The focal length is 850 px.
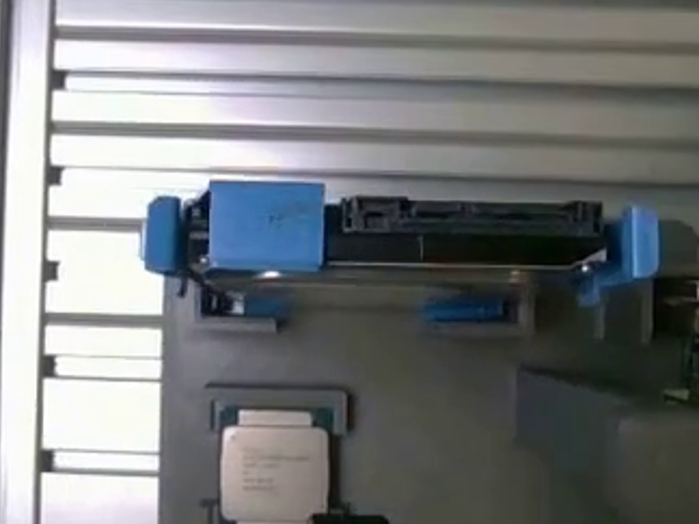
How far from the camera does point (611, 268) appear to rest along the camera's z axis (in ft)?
0.672

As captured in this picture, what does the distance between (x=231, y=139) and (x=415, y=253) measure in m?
0.177

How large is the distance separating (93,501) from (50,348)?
0.067 m

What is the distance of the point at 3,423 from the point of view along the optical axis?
0.345m

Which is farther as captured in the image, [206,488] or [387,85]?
[387,85]

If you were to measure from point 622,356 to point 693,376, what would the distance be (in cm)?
3.3

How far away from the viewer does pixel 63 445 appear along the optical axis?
0.343 meters

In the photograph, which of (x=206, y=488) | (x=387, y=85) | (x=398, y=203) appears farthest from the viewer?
(x=387, y=85)

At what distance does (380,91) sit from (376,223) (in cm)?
17.3

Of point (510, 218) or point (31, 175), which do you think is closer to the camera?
point (510, 218)

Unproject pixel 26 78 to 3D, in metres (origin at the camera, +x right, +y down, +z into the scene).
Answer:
(-0.136, -0.077, 0.350)

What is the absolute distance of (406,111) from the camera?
36.1 centimetres

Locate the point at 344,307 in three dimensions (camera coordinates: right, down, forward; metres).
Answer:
(-0.003, 0.019, 0.347)

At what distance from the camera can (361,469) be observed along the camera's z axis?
1.127 feet

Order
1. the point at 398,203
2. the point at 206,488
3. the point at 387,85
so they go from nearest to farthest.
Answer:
1. the point at 398,203
2. the point at 206,488
3. the point at 387,85

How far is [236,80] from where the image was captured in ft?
1.174

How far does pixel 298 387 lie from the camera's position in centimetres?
34.4

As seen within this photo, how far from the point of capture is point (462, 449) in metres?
0.346

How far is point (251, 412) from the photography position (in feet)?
1.089

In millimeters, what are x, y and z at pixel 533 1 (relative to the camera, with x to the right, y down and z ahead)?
(76, -109, 367)

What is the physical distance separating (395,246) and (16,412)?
219 mm

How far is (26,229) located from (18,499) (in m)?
0.113
